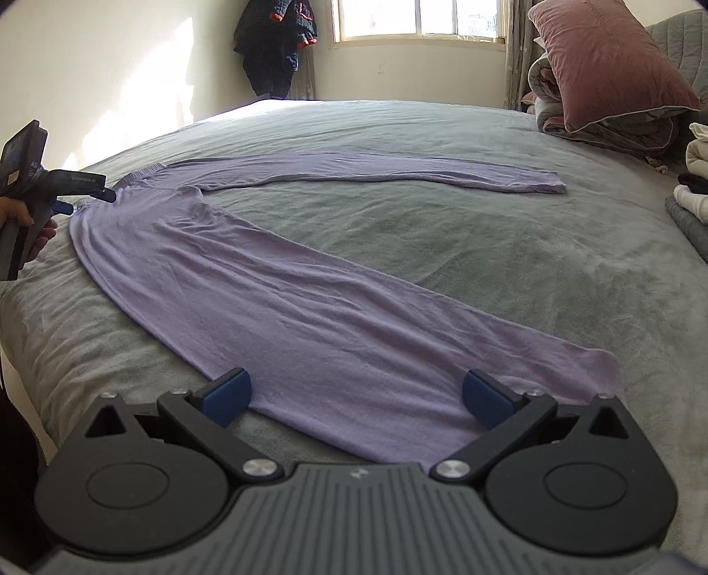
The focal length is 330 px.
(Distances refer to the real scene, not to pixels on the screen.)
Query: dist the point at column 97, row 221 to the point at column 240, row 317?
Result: 0.363 m.
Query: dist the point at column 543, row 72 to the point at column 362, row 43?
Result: 2.014 m.
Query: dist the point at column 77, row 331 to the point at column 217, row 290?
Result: 0.119 m.
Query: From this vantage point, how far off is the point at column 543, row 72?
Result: 0.710 m.
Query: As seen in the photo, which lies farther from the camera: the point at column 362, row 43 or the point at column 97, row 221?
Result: The point at column 362, row 43.
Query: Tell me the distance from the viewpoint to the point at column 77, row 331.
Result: 0.175 m.
